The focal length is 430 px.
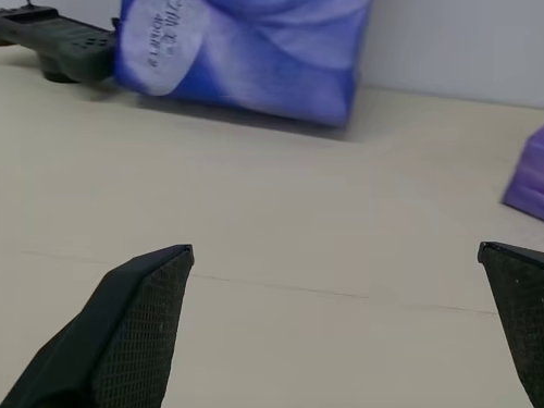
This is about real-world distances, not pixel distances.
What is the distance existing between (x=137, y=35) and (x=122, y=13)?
2.6 centimetres

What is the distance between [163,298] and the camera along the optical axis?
3.32 inches

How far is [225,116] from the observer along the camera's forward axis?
0.46m

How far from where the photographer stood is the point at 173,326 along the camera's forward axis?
0.09 meters

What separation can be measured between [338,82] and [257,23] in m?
0.09

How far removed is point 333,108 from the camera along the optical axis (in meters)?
0.40

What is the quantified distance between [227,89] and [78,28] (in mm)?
201

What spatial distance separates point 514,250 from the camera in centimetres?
8.7

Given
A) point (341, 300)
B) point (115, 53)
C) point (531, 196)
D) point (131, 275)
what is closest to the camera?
point (131, 275)

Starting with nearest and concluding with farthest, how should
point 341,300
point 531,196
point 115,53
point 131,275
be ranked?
point 131,275 < point 341,300 < point 531,196 < point 115,53

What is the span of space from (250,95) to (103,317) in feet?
1.20

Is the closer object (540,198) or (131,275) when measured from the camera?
(131,275)

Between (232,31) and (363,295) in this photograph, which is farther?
(232,31)

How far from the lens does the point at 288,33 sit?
1.291 ft

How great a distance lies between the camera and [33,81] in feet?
1.65

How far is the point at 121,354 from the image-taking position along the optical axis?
65mm

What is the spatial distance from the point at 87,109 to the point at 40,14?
15.6cm

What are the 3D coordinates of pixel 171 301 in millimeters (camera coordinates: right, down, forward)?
(-21, 20, 89)

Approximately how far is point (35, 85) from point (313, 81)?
0.32m

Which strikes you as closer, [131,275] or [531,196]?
[131,275]

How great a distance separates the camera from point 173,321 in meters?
0.09

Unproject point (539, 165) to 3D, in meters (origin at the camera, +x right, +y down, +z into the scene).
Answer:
(0.203, -0.029, 0.313)

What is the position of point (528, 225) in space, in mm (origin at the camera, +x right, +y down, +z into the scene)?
(200, 17, 322)
